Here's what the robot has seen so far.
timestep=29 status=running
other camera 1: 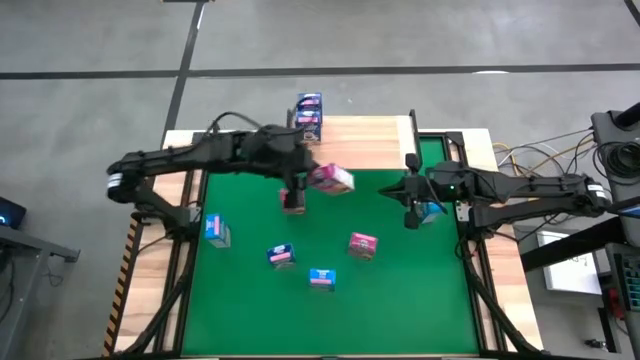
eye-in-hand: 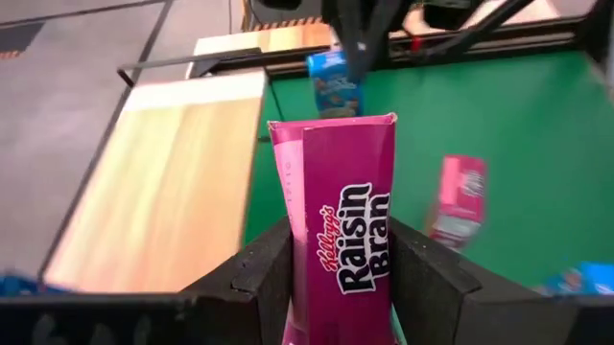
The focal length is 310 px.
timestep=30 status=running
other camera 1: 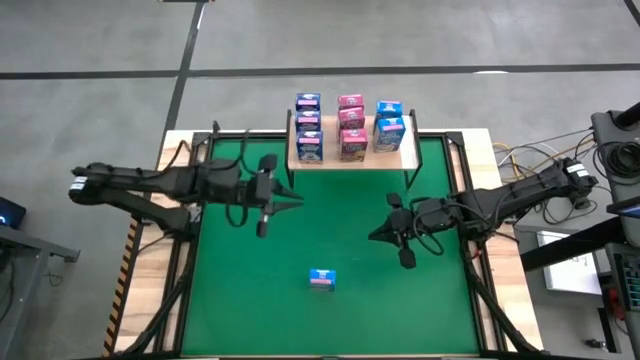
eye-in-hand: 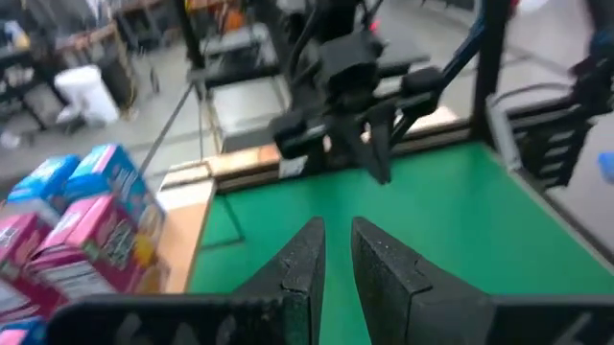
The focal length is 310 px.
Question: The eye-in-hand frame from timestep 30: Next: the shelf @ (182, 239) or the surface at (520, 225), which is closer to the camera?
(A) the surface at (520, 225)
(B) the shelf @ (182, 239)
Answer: B

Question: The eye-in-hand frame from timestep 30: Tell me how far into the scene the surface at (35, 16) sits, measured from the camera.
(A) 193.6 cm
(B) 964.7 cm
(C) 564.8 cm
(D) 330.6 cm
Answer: D

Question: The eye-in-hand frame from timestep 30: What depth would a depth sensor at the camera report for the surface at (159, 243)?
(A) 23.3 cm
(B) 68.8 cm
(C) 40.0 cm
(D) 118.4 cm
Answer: C

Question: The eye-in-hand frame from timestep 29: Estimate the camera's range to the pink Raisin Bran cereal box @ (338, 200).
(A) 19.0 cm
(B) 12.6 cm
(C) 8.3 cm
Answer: C

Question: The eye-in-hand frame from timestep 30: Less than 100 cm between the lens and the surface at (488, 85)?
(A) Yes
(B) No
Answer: A

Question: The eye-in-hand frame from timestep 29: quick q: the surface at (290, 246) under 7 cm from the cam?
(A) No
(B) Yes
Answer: A

